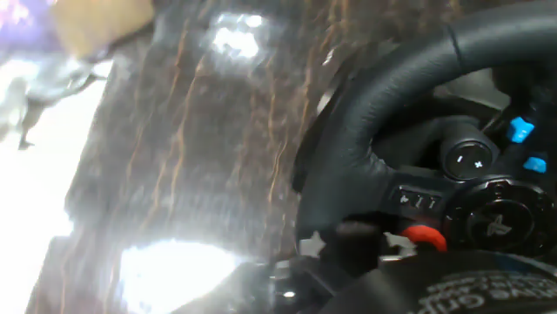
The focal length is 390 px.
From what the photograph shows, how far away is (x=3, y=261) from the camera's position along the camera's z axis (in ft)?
1.158

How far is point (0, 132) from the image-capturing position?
1.196 ft
